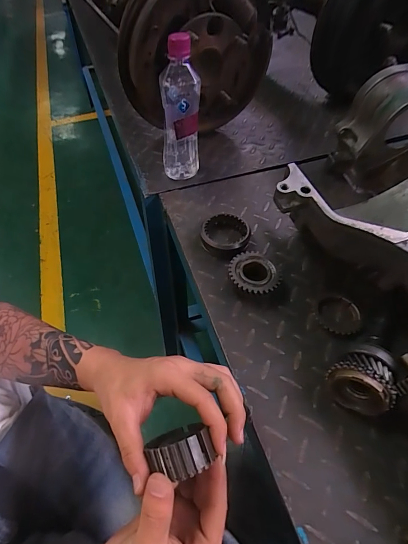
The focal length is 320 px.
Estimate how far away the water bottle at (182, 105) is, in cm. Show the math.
Endpoints: (180, 32), (180, 180)
Physical size ≈ 23.6 cm
Size in pixels = 180 − 32 = 148 px
Depth = focal length × physical size ÷ size in pixels = 320 × 23.6 ÷ 148 = 51.0 cm
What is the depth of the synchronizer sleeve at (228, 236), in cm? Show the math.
Endpoints: (200, 234), (250, 234)
Physical size ≈ 7.2 cm
Size in pixels = 250 − 200 = 50 px
Depth = focal length × physical size ÷ size in pixels = 320 × 7.2 ÷ 50 = 46.1 cm
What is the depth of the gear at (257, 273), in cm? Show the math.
Endpoints: (228, 275), (280, 275)
Physical size ≈ 6.6 cm
Size in pixels = 280 − 228 = 52 px
Depth = focal length × physical size ÷ size in pixels = 320 × 6.6 ÷ 52 = 40.6 cm
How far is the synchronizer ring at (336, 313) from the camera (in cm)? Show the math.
Endpoints: (316, 315), (361, 315)
Physical size ≈ 5.4 cm
Size in pixels = 361 − 316 = 45 px
Depth = focal length × physical size ÷ size in pixels = 320 × 5.4 ÷ 45 = 38.4 cm
